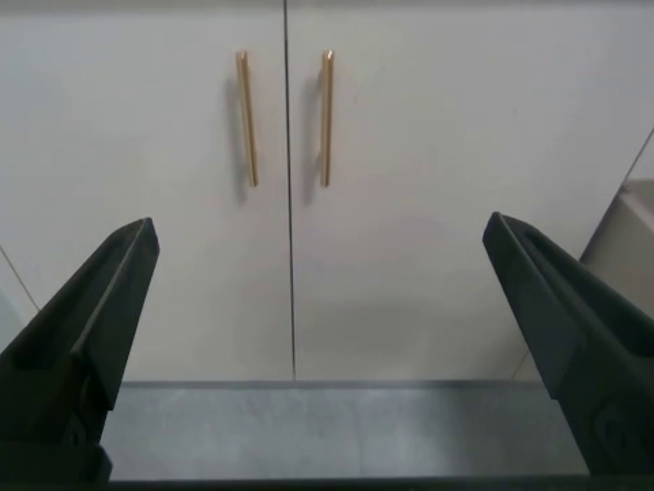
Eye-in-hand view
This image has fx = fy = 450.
camera-to-spot at pixel 352,184 distance: 50.9 cm
farther object (the spot at pixel 402,40 | the spot at pixel 431,242): The spot at pixel 431,242
viewer distance to the spot at pixel 453,280: 63.7 cm
z offset the spot at pixel 262,281 from the spot at pixel 600,64: 16.1 cm
depth reading for the spot at pixel 560,175: 53.1 cm
